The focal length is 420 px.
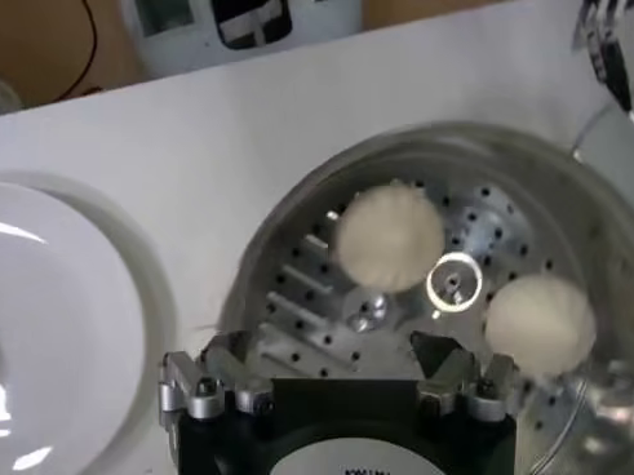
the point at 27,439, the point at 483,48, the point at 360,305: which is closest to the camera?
the point at 360,305

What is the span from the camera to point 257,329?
0.315 meters

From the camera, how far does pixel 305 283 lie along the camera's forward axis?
31.9 centimetres

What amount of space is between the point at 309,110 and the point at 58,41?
3.440 feet

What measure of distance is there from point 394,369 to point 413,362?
16 mm

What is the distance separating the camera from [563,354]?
296mm

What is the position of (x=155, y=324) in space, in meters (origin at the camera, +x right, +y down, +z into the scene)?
(-0.171, 0.092, 0.446)

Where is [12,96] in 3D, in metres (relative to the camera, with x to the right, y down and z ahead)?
(-0.826, -0.383, 1.128)

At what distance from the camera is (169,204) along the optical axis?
44.7cm

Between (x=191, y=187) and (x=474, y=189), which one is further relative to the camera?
(x=191, y=187)

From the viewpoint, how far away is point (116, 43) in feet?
3.780

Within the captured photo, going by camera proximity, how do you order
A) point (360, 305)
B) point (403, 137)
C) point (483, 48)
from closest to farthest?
point (403, 137)
point (360, 305)
point (483, 48)

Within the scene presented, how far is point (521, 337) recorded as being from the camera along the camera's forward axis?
1.001 ft

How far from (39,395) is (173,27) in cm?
82.9

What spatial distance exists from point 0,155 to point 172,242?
0.194 metres

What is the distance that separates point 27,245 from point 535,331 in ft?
1.538

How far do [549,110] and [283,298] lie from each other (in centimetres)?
40.6

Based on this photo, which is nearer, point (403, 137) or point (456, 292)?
point (403, 137)

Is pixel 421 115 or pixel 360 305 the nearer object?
pixel 360 305

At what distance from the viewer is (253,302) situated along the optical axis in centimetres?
31.3

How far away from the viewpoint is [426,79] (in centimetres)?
48.5

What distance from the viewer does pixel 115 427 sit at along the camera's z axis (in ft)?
1.381

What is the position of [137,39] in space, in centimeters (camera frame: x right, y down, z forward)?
(-41.4, -45.6, 96.5)
